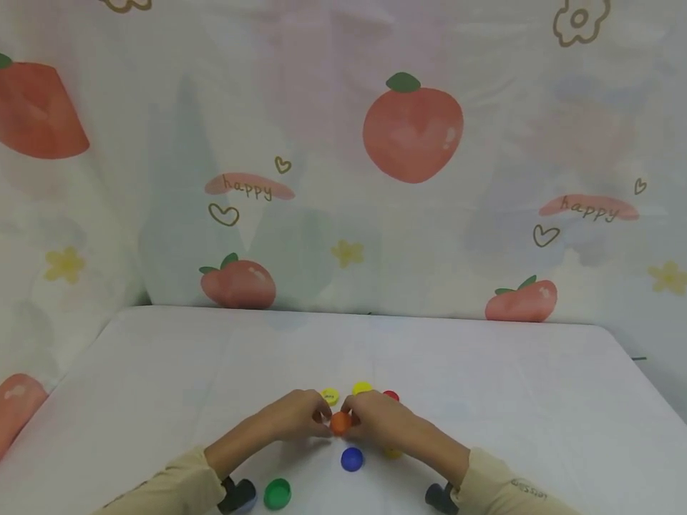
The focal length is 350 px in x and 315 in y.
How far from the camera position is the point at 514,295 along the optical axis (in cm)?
68.9

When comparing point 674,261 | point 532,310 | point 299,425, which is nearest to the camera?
point 299,425

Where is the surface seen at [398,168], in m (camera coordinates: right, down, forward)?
(0.087, -0.156, 0.539)

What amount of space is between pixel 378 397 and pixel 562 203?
0.481m

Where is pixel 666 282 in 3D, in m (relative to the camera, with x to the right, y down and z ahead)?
(0.580, 0.050, 0.576)

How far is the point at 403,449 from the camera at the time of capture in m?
0.407

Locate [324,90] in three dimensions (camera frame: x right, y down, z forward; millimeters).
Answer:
(-26, -259, 487)

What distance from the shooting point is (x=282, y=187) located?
59.9cm

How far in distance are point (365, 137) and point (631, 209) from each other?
470 mm

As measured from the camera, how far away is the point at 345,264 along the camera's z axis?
675 millimetres

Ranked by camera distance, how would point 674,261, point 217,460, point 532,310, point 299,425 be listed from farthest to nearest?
point 532,310 > point 674,261 > point 299,425 > point 217,460

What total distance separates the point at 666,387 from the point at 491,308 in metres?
0.360

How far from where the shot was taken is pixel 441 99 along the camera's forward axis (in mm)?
481

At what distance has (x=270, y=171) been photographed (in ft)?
1.914

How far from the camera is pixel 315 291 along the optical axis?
0.735 metres

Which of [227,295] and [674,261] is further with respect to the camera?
[227,295]

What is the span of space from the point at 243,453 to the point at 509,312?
22.54 inches

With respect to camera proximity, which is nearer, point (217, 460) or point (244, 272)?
point (217, 460)

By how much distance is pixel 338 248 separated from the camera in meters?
0.652

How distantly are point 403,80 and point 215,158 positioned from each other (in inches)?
13.01

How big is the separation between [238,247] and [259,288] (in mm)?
114

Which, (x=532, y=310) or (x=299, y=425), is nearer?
(x=299, y=425)

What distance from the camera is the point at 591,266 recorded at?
24.93 inches
